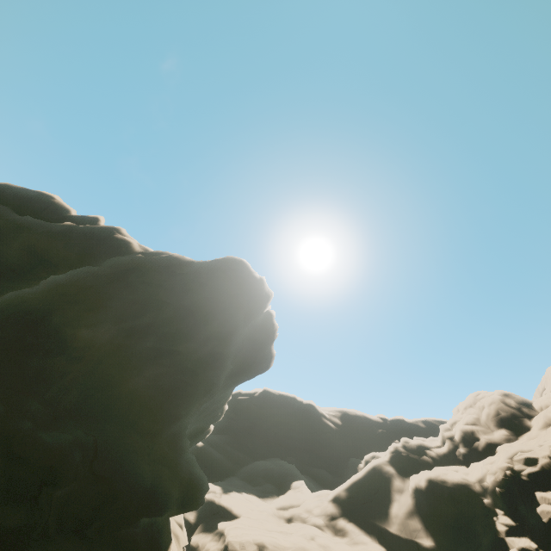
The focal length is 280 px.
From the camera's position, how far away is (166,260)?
21.6 m

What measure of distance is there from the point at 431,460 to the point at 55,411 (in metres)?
35.6

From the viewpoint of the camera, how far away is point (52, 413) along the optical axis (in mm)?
12594

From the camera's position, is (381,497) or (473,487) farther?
(381,497)

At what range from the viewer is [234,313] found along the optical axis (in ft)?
65.8

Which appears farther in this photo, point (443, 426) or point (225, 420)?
point (225, 420)

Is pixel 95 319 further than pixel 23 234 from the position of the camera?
No

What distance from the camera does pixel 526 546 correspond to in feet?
56.1

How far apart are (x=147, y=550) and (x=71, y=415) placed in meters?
6.67

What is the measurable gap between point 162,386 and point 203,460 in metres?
29.0

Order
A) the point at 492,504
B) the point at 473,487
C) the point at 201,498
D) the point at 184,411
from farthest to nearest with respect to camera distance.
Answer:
1. the point at 473,487
2. the point at 492,504
3. the point at 184,411
4. the point at 201,498

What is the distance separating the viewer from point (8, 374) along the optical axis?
39.9ft

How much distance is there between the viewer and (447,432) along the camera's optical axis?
31.7 m

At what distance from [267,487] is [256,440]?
47.5ft

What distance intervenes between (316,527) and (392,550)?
250 inches

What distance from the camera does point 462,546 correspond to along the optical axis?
2027 cm

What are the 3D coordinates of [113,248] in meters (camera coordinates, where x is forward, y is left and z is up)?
(24.14, 14.22, 2.38)

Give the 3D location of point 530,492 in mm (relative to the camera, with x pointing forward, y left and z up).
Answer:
(18781, -17402, -14761)

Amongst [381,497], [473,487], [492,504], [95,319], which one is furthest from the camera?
[381,497]

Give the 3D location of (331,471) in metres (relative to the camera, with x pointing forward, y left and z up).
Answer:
(48.62, -9.95, -34.57)

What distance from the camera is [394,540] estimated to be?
23609 mm

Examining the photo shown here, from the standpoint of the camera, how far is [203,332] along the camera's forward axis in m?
18.4

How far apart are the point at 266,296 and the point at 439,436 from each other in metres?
27.2
